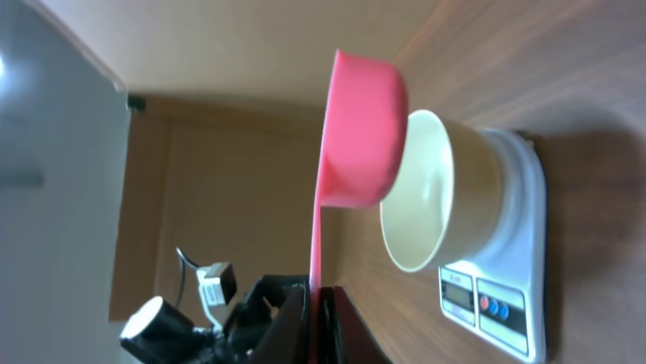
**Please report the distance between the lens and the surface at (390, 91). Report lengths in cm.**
About 12.1 cm

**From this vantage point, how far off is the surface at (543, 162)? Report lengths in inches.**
About 11.8 in

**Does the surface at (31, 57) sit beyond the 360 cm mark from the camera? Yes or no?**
No

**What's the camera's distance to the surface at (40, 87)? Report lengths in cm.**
About 228.2 cm

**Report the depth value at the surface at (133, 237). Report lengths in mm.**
About 1061 mm

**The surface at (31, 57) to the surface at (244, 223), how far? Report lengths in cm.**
About 236.2 cm

